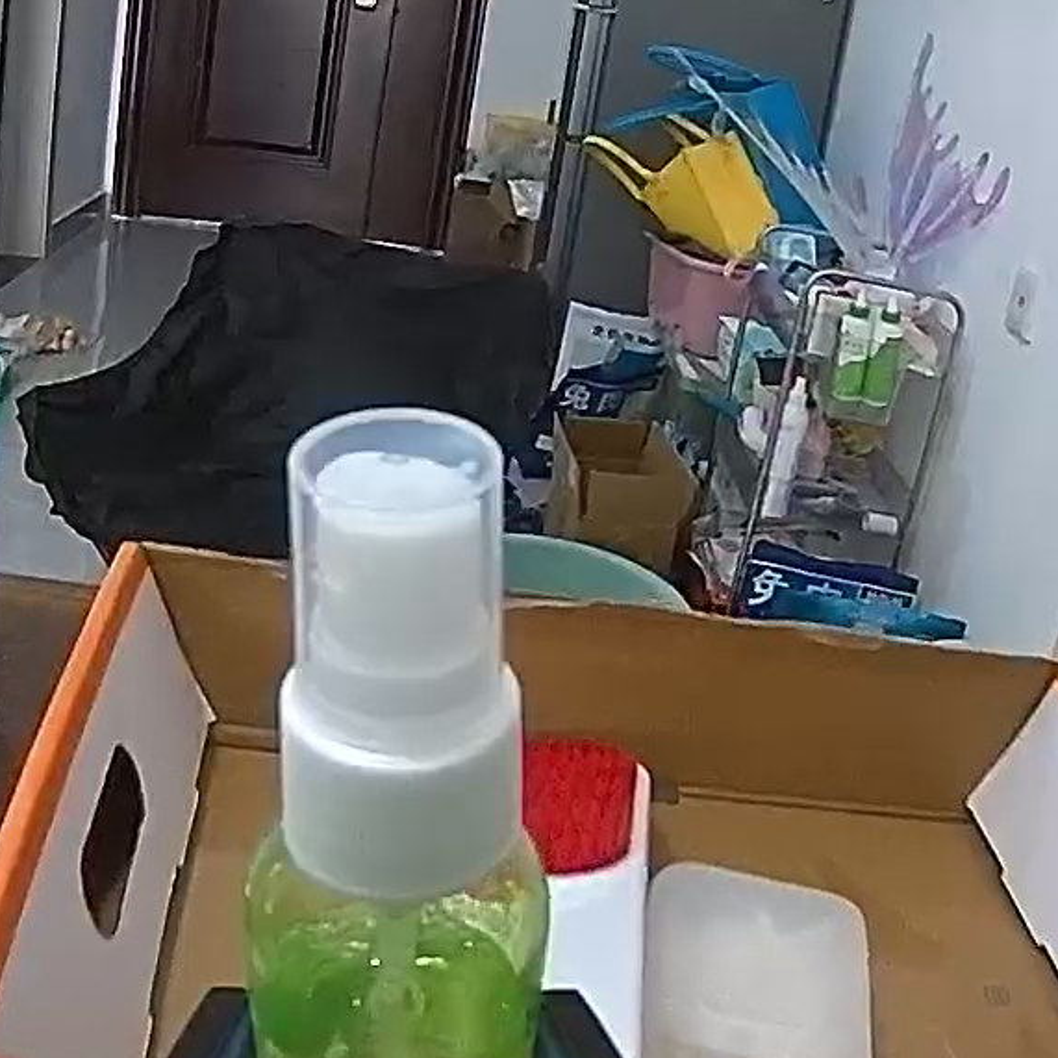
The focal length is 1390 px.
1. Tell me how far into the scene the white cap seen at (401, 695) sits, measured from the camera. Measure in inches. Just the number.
4.3
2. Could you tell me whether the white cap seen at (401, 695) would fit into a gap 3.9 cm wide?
Yes.
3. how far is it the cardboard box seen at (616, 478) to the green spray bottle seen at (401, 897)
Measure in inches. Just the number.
83.2
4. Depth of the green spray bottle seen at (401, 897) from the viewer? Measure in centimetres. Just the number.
11.8
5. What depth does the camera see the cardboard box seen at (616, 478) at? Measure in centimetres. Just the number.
217.6
